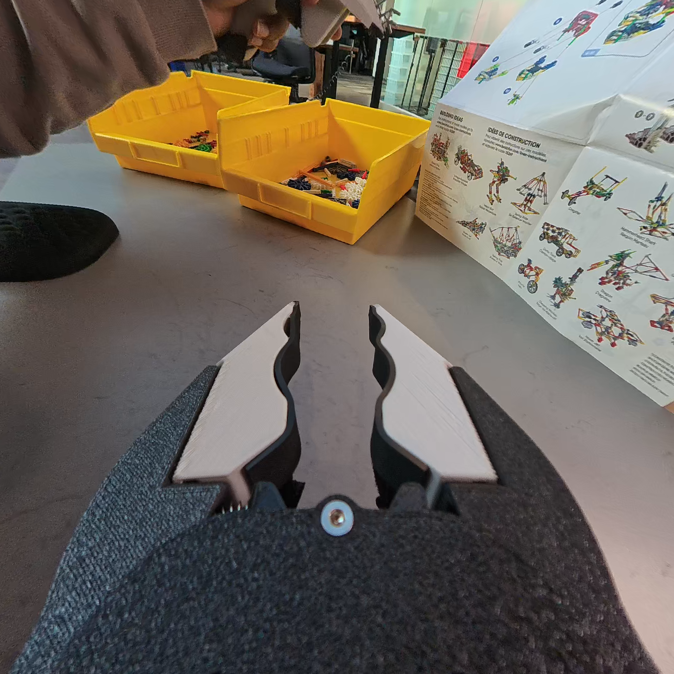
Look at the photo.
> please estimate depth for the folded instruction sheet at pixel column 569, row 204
0.266 meters
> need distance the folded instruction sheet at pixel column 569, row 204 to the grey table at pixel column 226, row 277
0.345 meters
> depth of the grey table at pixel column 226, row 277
0.303 meters
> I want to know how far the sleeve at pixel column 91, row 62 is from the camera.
0.252 meters
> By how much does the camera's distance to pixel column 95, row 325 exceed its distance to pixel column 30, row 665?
0.202 meters
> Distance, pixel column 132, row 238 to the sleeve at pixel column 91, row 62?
0.154 meters
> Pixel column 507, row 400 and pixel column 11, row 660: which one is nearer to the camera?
pixel column 11, row 660
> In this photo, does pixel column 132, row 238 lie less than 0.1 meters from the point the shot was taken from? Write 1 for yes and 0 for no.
0
